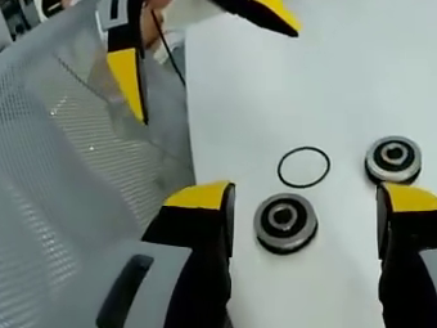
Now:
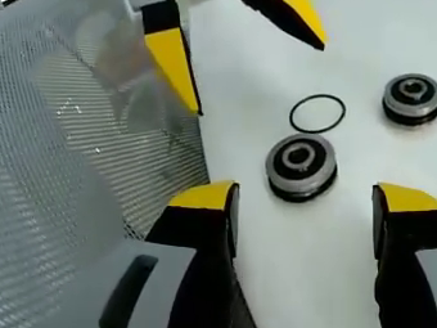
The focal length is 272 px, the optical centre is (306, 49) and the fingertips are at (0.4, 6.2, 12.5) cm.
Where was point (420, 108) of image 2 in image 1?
[400, 174]
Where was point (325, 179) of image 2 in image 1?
[307, 237]
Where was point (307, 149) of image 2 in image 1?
[291, 210]
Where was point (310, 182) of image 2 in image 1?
[293, 239]
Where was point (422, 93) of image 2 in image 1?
[402, 159]
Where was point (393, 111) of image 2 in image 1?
[375, 176]
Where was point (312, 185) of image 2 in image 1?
[295, 242]
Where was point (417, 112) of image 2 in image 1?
[397, 177]
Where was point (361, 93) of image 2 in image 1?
[347, 148]
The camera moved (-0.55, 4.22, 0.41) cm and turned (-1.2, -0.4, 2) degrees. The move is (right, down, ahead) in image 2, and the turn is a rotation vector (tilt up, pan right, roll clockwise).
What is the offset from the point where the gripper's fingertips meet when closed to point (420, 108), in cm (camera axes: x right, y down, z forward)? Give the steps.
In image 1: (400, 174)
Lens distortion: too large to triangulate
Depth ≈ 16.2 cm
Right of the camera ≈ 7.4 cm
Down from the camera ≈ 3.8 cm
From the fingertips = (right, down, depth) − fingertips = (7.4, 3.8, 16.2) − (0.4, 6.2, 12.5) = (7.0, -2.4, 3.7) cm
Would closing now pinch that exact spot? no
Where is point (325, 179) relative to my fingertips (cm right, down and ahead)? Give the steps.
In image 1: (307, 237)
Lens distortion: too large to triangulate
Depth ≈ 13.6 cm
Right of the camera ≈ 1.1 cm
Down from the camera ≈ 7.1 cm
From the fingertips = (right, down, depth) − fingertips = (1.1, 7.1, 13.6) − (0.4, 6.2, 12.5) = (0.7, 0.9, 1.1) cm
Would closing now pinch that exact spot? maybe
